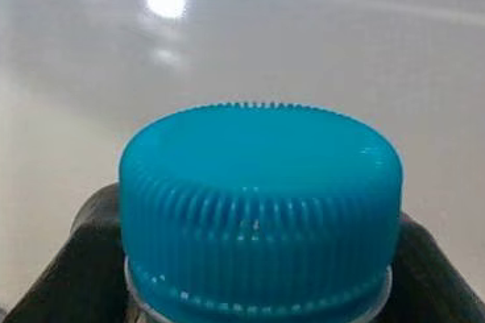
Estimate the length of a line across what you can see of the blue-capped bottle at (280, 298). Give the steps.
True size ≈ 3.0 cm
Endpoints: (132, 298), (386, 298)
Size in pixels = 386 − 132 = 254 px
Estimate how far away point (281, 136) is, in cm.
6.7
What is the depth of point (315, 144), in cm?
6.6
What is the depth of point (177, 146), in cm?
6.5
